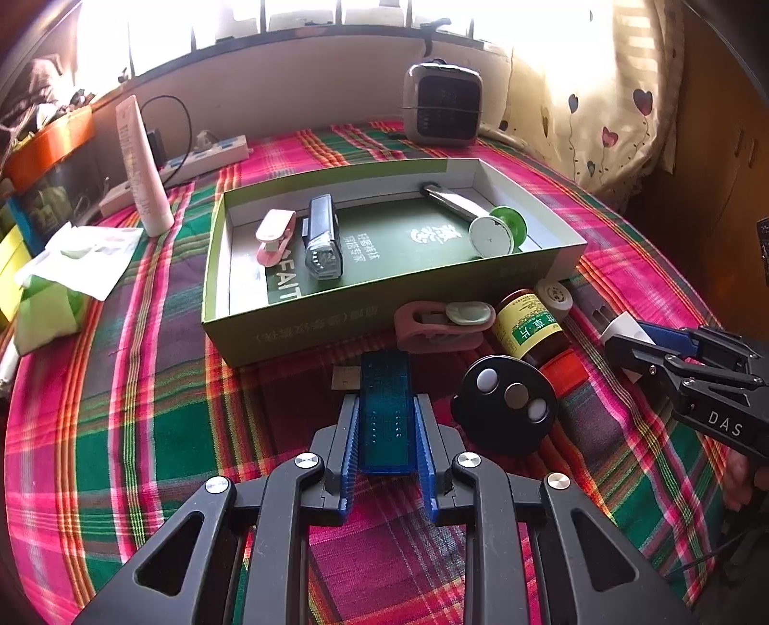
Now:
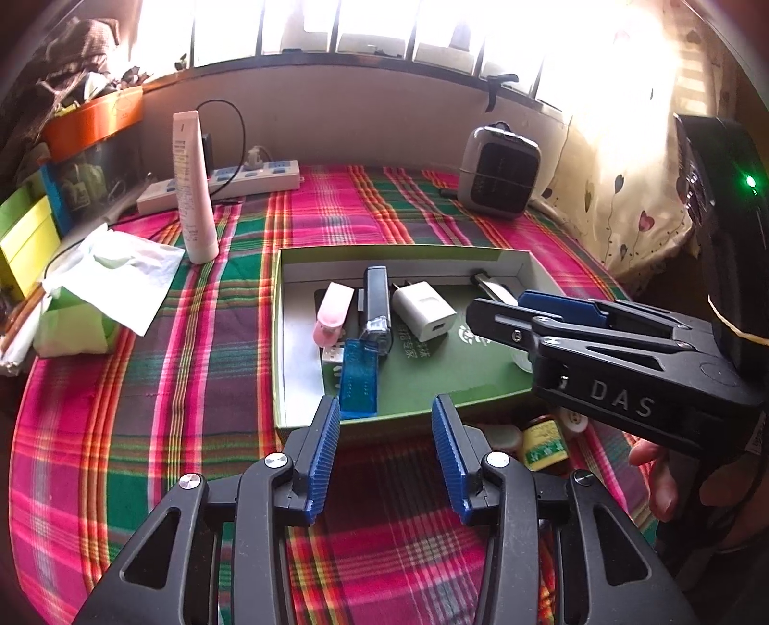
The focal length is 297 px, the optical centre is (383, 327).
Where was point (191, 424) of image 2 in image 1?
[145, 367]
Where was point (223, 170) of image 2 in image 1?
[175, 159]
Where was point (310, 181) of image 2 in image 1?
[258, 150]
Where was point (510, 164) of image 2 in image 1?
[451, 92]
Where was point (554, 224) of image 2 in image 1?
[513, 149]
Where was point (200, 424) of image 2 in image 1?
[153, 365]
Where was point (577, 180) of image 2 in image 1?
[531, 107]
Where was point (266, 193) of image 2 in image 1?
[217, 169]
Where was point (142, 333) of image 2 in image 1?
[103, 297]
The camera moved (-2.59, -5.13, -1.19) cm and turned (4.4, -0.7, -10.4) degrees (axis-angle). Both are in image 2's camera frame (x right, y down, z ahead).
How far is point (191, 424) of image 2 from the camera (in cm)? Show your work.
In image 1: (145, 367)
Lens distortion: too large to triangulate
Estimated depth ≈ 14.7 cm
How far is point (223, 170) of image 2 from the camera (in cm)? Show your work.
In image 1: (175, 159)
Lens distortion: too large to triangulate
Estimated depth ≈ 36.3 cm
